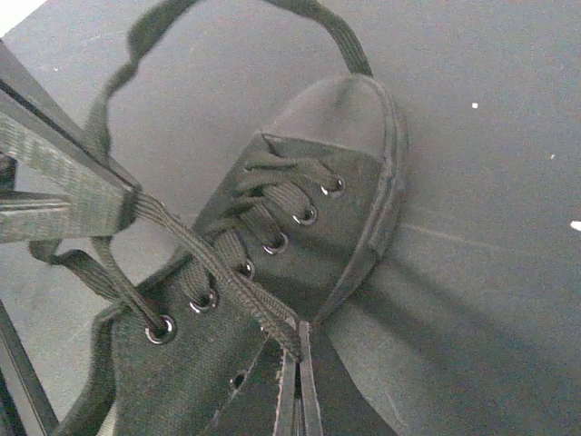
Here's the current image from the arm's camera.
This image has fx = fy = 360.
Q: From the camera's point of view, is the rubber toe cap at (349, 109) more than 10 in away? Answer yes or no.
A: no
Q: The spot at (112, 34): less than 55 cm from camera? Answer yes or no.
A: yes
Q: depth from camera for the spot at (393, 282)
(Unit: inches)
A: 6.4 in, roughly.
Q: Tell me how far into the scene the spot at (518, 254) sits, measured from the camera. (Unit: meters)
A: It's 0.152 m away.
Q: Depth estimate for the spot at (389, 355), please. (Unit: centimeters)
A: Somewhere near 14.9 cm.
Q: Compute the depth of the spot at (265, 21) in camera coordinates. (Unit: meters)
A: I'd say 0.285 m.
